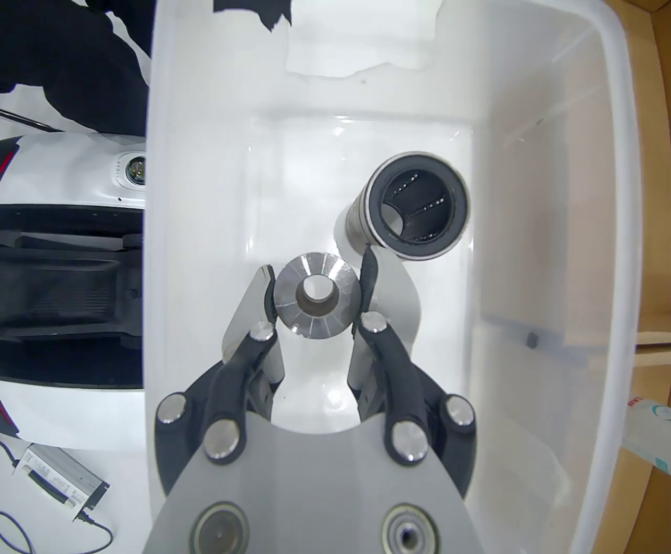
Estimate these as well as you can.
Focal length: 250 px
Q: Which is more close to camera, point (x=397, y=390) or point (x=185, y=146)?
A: point (x=397, y=390)
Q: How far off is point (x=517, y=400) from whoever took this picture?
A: ~14.3 cm
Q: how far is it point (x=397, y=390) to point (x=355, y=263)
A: ~12.2 cm
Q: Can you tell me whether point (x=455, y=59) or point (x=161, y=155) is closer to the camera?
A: point (x=161, y=155)
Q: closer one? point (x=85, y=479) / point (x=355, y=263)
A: point (x=355, y=263)
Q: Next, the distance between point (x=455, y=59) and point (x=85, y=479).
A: ~113.7 cm
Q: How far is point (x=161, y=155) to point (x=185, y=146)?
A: ~2.4 cm
